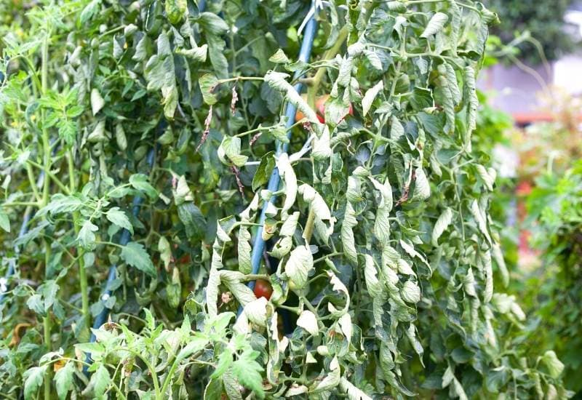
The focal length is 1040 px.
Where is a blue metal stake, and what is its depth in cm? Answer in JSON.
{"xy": [282, 149], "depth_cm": 146.0}
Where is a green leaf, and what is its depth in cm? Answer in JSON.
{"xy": [349, 233], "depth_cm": 134.3}
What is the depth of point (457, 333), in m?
1.62
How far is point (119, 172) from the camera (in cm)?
165.6
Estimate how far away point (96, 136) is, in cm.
158.7
